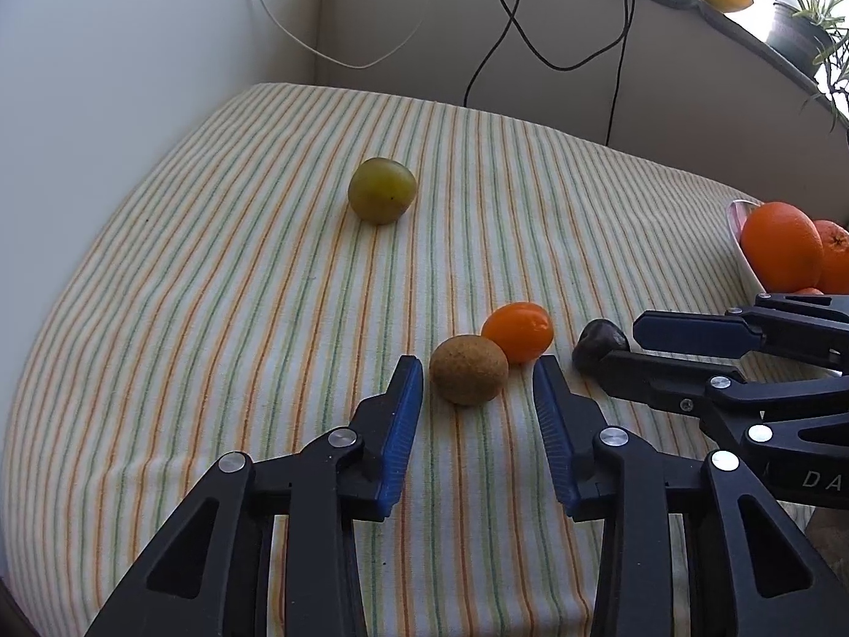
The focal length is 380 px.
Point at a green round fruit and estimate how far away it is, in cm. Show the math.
Position in the image: (381, 186)
Edges: (366, 221), (396, 161)
Span in pixels = √((396 - 366)² + (221 - 161)²) = 67 px
Real span ≈ 3.2 cm
Distance from the camera = focal length × real span / span in pixels = 380 × 3.2 / 67 = 18.1 cm
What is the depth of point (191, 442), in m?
0.09
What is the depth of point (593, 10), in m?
0.37
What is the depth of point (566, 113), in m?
0.48
